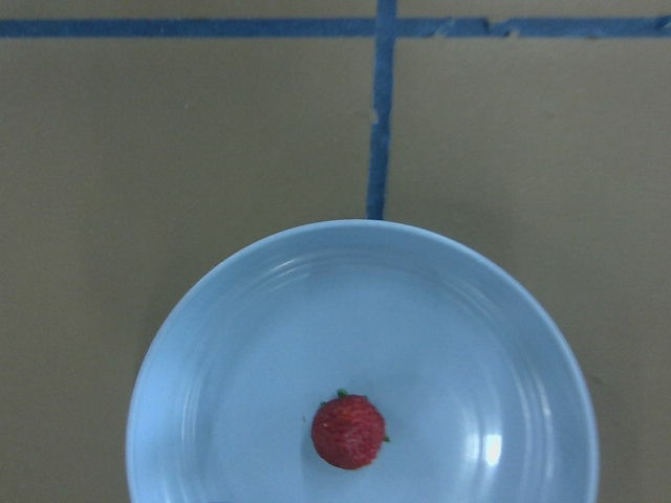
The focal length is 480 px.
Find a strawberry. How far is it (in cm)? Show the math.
Location: (348, 424)
Opposite edges: (322, 403), (372, 460)
Size in pixels = sqrt((372 - 322)**2 + (460 - 403)**2) = 76 px
Actual size ~ 3.3 cm
Depth = focal length * actual size / size in pixels = 480 * 3.3 / 76 = 20.8 cm
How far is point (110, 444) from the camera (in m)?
0.242
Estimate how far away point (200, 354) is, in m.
0.229
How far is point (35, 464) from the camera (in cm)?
24.5
